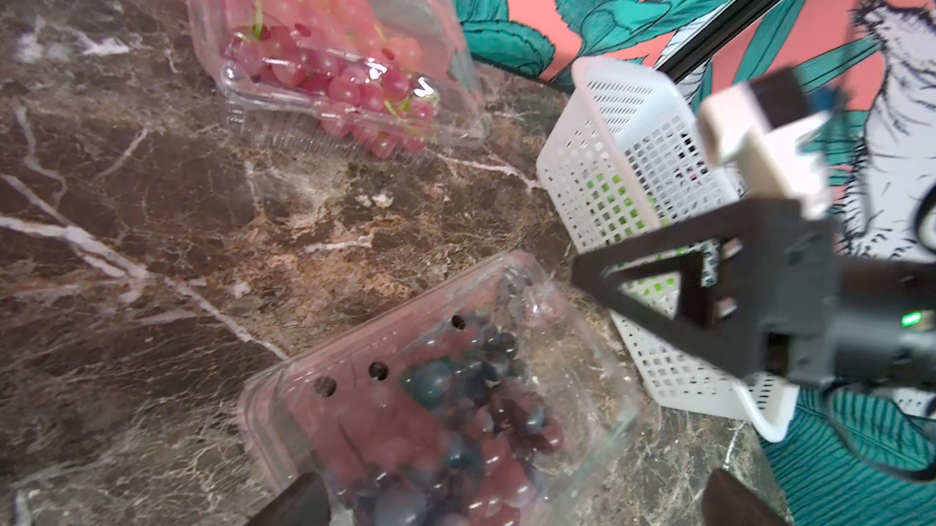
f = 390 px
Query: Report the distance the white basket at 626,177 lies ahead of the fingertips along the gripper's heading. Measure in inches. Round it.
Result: The white basket at 626,177 is 10 inches ahead.
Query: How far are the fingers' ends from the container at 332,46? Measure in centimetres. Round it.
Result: About 24 centimetres straight-line.
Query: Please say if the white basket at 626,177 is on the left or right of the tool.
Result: The white basket at 626,177? right.
